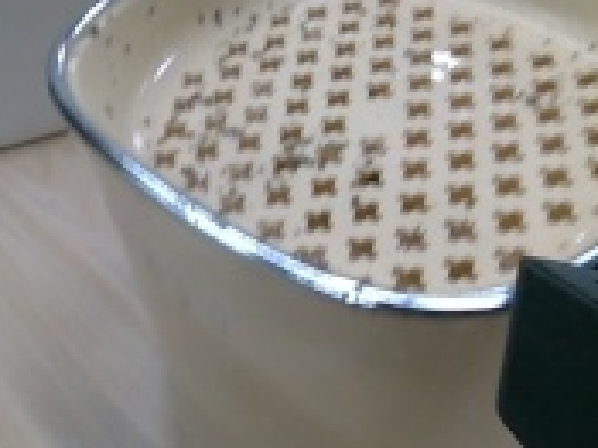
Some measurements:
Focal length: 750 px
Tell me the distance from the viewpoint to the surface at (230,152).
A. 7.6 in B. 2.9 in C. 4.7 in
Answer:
A
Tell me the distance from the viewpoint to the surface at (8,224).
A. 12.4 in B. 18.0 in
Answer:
A
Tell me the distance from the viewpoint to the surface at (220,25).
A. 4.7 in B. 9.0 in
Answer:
B
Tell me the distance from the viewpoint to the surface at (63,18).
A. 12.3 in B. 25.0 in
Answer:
A
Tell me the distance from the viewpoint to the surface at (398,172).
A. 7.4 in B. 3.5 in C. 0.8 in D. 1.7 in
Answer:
A
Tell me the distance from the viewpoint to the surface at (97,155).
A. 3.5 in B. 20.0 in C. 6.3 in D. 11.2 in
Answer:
C
